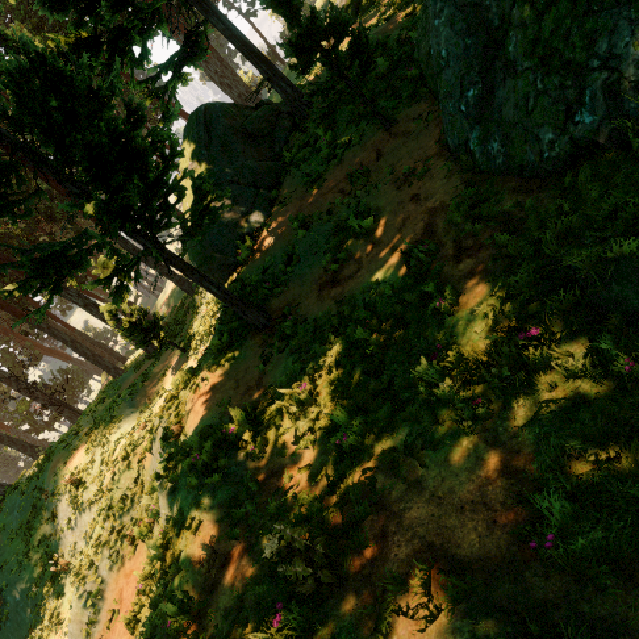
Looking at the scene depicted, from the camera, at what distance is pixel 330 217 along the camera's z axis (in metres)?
9.21

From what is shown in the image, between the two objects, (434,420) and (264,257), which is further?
(264,257)

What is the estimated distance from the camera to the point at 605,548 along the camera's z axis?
299 cm

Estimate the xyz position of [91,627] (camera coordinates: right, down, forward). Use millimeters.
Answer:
(-6323, 8511, 11195)

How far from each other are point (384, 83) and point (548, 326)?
8.77 m

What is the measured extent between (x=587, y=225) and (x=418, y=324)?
2.26 metres

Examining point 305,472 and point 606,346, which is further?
point 305,472

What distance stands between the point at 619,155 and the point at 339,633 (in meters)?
5.21

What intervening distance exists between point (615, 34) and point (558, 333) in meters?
2.90

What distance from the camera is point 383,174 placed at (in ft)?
28.8

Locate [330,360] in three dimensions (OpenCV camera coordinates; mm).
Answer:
(155, 666, 6825)

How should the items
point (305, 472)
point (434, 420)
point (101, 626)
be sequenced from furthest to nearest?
1. point (101, 626)
2. point (305, 472)
3. point (434, 420)

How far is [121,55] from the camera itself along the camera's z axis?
911cm

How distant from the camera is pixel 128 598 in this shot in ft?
35.3

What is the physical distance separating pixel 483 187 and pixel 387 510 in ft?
15.3

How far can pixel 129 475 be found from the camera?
13.2 meters

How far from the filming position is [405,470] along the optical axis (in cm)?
443

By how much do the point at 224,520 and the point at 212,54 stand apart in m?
49.8

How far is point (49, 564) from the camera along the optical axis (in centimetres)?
1641

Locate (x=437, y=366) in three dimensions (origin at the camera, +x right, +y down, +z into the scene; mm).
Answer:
(1276, 513, 4764)

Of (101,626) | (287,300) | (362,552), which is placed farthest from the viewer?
(101,626)

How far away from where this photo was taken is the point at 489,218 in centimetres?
581

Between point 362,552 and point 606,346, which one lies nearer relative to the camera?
point 606,346
